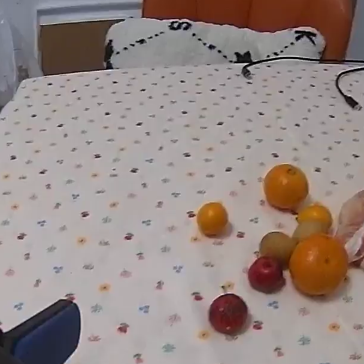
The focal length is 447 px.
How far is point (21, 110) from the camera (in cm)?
48.7
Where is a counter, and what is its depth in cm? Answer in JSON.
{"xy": [113, 180], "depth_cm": 39.7}
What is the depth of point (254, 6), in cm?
99.6
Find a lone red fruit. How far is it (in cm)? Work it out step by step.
Pixel: (228, 313)
Edge pixels: (228, 293), (228, 335)
Apparent span = 335 − 293 = 42 px
True span ≈ 2.7 cm
Distance from the camera = focal length × true span / apparent span = 447 × 2.7 / 42 = 28.7 cm
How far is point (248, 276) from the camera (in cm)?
31.2
